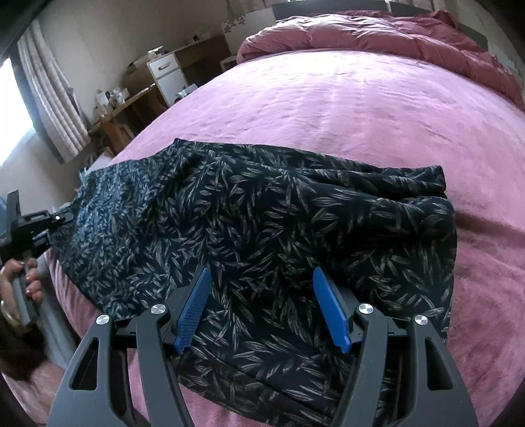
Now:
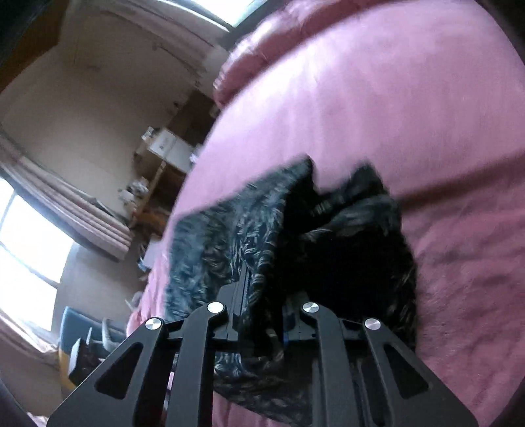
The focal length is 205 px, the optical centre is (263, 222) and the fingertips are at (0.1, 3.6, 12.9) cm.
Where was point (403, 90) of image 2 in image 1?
[450, 137]
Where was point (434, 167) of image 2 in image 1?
[463, 201]
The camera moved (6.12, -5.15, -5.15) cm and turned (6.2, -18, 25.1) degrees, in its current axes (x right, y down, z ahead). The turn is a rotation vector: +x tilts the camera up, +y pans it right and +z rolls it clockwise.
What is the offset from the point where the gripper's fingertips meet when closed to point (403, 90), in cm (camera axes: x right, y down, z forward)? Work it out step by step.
Same point in image 1: (450, 137)
Lens distortion: too large to triangulate
Depth: about 16.6 cm
Right of the camera: about 17.0 cm
Down from the camera: about -16.0 cm
Offset = (right, down, depth) - fingertips = (17.0, -16.0, 16.6) - (0.1, 3.6, 12.9) = (16.9, -19.6, 3.7) cm
Between the fingers? no
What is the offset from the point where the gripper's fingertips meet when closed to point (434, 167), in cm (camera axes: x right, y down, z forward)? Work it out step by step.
Same point in image 1: (463, 201)
Lens distortion: too large to triangulate
Depth: about 11.4 cm
Right of the camera: about 13.4 cm
Down from the camera: about -4.2 cm
Offset = (right, down, depth) - fingertips = (13.4, -4.2, 11.4) - (0.1, 3.6, 12.9) = (13.3, -7.8, -1.5) cm
Between the fingers? no
